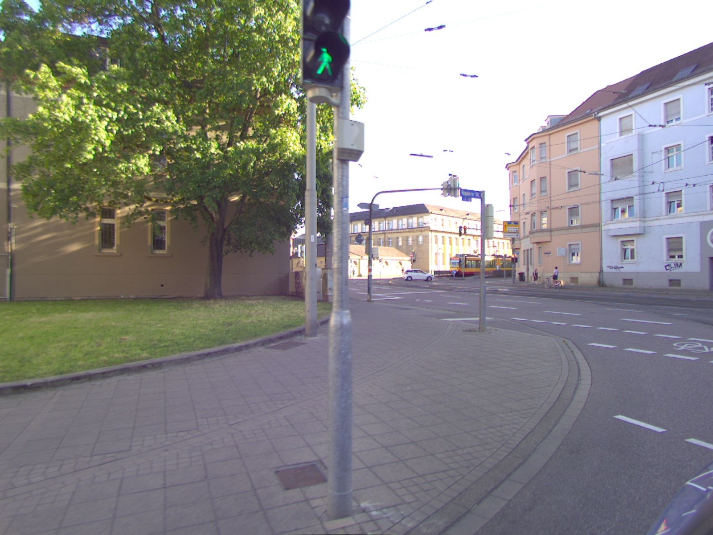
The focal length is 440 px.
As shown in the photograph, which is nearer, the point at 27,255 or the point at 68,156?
the point at 68,156

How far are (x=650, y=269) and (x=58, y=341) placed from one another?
40083mm

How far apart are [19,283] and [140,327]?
13580mm

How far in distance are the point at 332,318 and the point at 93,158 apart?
892cm

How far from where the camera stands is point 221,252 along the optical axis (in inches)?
898

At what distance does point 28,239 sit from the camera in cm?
1944

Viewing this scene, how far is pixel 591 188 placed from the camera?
133ft

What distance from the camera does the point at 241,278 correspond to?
916 inches

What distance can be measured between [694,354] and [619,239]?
34.7m

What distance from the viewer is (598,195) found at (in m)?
40.0

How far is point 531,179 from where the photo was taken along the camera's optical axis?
47119mm

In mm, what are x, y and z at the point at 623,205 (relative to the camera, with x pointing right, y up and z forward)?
(22172, 4934, 37409)

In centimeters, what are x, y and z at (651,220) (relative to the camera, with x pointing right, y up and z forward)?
(2337, 356, 3577)

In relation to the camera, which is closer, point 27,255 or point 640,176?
point 27,255

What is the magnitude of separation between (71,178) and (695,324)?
1808 cm

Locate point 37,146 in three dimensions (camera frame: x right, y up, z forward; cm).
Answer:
(-1130, 410, 1530)

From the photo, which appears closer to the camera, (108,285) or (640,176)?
(108,285)

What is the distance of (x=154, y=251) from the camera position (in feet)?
71.2

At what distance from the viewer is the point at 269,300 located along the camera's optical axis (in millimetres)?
17830

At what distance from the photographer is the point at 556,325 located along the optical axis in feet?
38.3

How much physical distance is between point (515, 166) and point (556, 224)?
1574cm

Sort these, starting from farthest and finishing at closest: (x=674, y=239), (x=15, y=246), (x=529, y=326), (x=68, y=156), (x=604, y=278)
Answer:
(x=604, y=278) → (x=674, y=239) → (x=15, y=246) → (x=68, y=156) → (x=529, y=326)

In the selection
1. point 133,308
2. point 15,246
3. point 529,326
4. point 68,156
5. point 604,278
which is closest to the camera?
point 529,326
